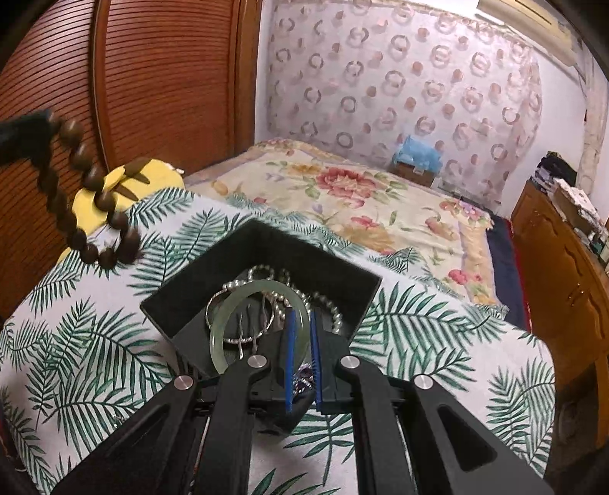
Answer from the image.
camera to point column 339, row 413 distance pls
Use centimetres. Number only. 6.5
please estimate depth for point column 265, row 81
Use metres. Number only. 1.754
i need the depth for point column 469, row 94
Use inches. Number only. 45.4
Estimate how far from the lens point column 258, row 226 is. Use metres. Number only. 0.210
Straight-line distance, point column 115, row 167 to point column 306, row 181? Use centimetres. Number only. 79.7
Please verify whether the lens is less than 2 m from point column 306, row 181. yes
